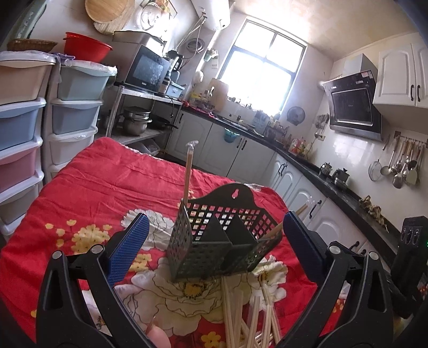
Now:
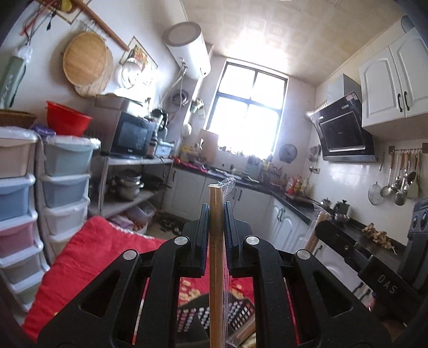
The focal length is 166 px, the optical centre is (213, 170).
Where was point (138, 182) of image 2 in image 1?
[146, 118]
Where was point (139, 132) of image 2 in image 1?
[155, 67]
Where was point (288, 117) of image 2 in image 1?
[301, 82]
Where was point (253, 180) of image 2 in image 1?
[258, 134]
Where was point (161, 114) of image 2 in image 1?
[177, 56]
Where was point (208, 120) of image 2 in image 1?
[220, 71]
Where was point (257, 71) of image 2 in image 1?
[276, 33]
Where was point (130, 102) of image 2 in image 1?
[150, 37]
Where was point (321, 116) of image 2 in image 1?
[335, 86]
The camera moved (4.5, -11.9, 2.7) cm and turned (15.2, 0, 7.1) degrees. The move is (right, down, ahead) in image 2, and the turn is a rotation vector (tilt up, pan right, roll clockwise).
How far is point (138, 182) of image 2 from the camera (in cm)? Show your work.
Same point in image 1: (146, 118)
Lens distortion: too large to triangulate
Estimated depth ~ 121.0 cm
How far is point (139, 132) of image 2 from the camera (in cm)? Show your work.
Same point in image 1: (155, 67)
Lens distortion: too large to triangulate
Estimated depth ~ 101.8 cm
